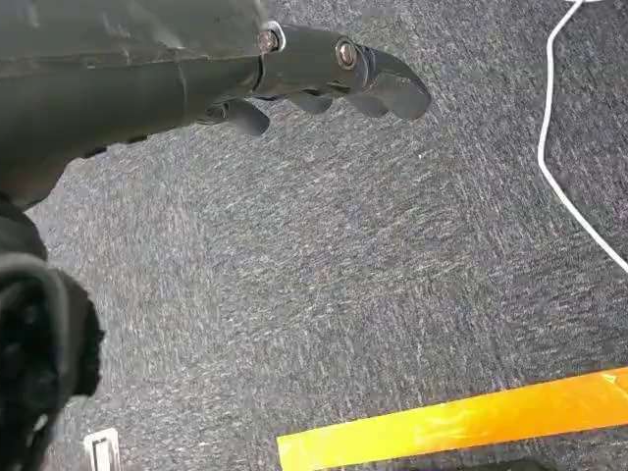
Could you check which is nearer to the camera, pixel column 493, row 360 or pixel column 235, row 349? Answer in a sentence. Comparing pixel column 493, row 360 with pixel column 235, row 349, the nearer to the camera is pixel column 493, row 360.
Which object, pixel column 138, row 374 or pixel column 397, row 300, has more distance to the camera? Answer in a sentence. Of pixel column 138, row 374 and pixel column 397, row 300, the one with the larger depth is pixel column 138, row 374.
Is pixel column 278, row 360 more than 64 cm from where the picture was taken? Yes.
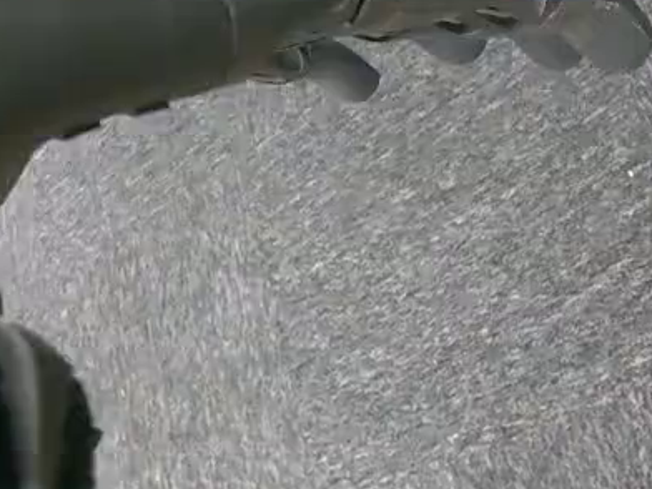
Could you check which is nearer to the camera, pixel column 646, row 207 or pixel column 29, row 273? Answer in a sentence. Comparing pixel column 646, row 207 with pixel column 29, row 273, the nearer to the camera is pixel column 646, row 207.
Which object, pixel column 177, row 260 or pixel column 426, row 200, has more distance to the camera? Answer in a sentence. Of pixel column 177, row 260 and pixel column 426, row 200, the one with the larger depth is pixel column 177, row 260.
Is pixel column 112, row 343 more than 70 cm from where the picture was taken? Yes.
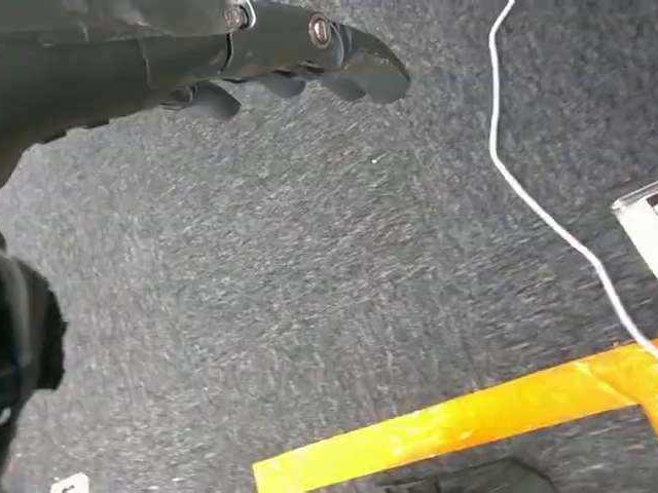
Could you check which is nearer to the camera, pixel column 592, row 354 or pixel column 251, row 433? Answer in a sentence. Comparing pixel column 592, row 354 with pixel column 251, row 433, the nearer to the camera is pixel column 592, row 354.
Which object, pixel column 252, row 311 or pixel column 100, row 386, has more distance to the camera? Answer in a sentence. Of pixel column 252, row 311 and pixel column 100, row 386, the one with the larger depth is pixel column 100, row 386.
Is pixel column 648, row 247 more than 30 cm from where the picture was taken? Yes.
